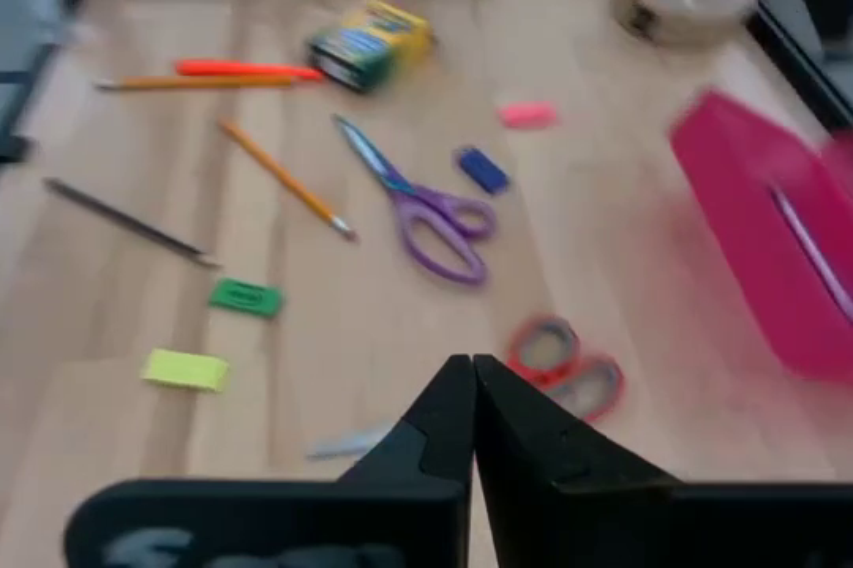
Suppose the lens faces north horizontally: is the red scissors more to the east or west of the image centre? east
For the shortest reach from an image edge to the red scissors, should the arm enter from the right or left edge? right
